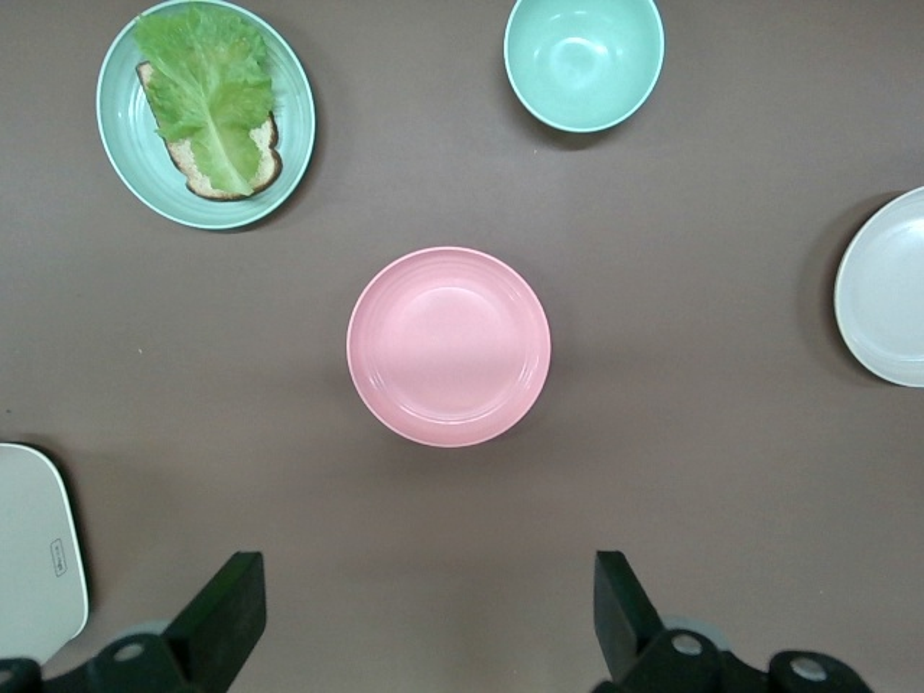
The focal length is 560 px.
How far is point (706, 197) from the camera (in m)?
0.540
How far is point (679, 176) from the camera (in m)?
0.537
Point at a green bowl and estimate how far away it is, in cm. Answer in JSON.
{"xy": [582, 58], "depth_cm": 50.6}
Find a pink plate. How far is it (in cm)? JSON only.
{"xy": [448, 338], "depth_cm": 56.5}
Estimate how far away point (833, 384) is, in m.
0.572
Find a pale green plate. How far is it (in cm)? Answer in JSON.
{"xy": [136, 150], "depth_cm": 52.5}
